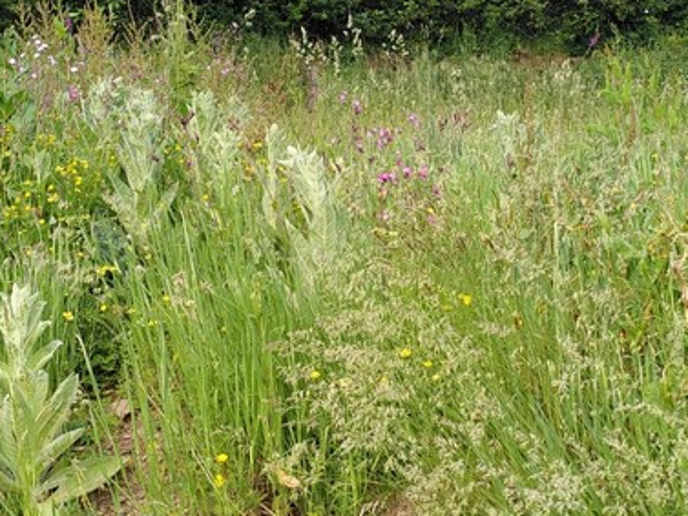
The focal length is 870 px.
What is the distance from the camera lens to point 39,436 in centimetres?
205

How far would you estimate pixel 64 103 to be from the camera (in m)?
4.49

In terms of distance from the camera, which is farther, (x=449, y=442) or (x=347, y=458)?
(x=347, y=458)

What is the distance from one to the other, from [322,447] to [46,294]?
108 cm

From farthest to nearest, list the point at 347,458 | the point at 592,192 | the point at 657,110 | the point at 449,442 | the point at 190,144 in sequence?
the point at 657,110
the point at 190,144
the point at 592,192
the point at 347,458
the point at 449,442

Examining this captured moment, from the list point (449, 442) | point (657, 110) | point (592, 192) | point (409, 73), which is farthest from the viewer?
point (409, 73)

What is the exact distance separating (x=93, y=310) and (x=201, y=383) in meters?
0.81

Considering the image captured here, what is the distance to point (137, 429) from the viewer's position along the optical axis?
2.43 metres

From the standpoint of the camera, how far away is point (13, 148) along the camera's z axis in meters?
3.52

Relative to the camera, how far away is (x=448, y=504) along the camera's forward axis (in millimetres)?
1625

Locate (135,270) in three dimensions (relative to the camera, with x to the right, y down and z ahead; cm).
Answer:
(-63, 4, 258)

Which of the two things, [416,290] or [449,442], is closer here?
[449,442]

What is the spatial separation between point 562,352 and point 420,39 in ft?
48.1

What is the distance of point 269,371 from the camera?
2.27 m

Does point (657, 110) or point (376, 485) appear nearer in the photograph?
point (376, 485)

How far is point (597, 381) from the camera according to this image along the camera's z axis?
1.79 m

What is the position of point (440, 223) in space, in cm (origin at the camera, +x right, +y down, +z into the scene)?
(26, -9, 240)

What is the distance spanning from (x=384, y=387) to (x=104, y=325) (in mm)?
1378

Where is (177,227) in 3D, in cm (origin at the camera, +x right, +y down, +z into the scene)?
(-62, -12, 322)

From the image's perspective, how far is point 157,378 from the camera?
97.0 inches

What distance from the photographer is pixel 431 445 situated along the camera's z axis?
1.96m

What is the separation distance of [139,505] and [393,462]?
0.73 m

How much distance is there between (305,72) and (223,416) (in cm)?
896
